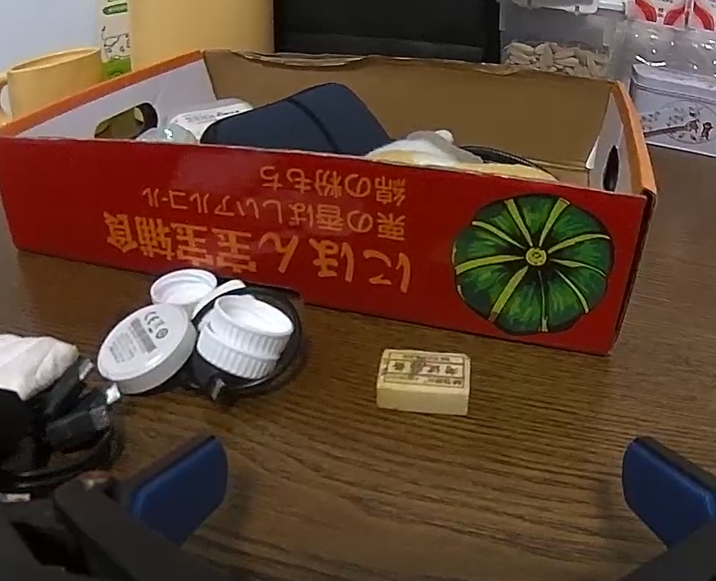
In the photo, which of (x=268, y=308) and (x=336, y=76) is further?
(x=336, y=76)

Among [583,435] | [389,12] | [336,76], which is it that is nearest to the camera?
[583,435]

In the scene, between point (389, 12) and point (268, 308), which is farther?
point (389, 12)

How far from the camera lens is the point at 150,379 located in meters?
0.207

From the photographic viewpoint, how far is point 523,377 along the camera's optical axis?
0.721ft

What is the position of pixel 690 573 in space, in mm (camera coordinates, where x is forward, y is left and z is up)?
(59, -39, -34)

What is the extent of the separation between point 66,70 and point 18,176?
9.28 inches

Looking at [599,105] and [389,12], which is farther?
[389,12]

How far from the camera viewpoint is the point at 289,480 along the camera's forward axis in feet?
0.592

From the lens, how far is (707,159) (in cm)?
46.2

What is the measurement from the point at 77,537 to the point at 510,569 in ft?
0.383

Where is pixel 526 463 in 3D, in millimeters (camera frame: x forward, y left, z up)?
(183, -53, -55)

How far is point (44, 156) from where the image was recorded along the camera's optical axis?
10.62 inches

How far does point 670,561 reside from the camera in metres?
0.062

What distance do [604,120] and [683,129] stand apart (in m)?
0.153

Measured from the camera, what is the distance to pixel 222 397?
0.204 meters

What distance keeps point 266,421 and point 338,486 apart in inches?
1.50

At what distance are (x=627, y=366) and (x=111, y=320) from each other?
0.218 meters

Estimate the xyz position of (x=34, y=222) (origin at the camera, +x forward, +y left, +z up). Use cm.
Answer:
(30.0, 17.9, 3.7)

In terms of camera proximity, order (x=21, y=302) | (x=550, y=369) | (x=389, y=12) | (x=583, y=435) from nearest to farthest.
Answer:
(x=583, y=435) → (x=550, y=369) → (x=21, y=302) → (x=389, y=12)

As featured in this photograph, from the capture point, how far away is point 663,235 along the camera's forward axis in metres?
0.324

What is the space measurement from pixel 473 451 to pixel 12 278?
25.4cm

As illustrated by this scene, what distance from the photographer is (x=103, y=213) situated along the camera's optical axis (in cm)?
27.6
